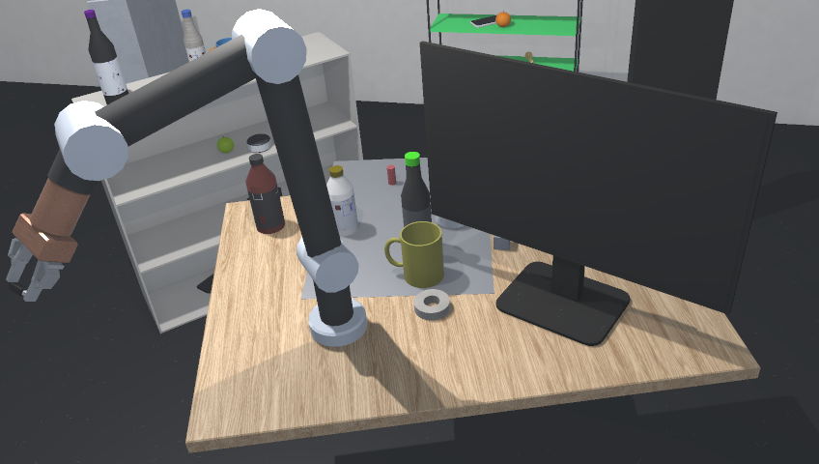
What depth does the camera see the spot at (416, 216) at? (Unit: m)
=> Close to 1.56m.
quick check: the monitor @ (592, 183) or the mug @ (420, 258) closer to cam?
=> The monitor, I think.
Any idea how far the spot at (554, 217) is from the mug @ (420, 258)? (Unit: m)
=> 0.28m or so.
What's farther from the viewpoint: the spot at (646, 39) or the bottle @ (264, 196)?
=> The spot at (646, 39) is further.
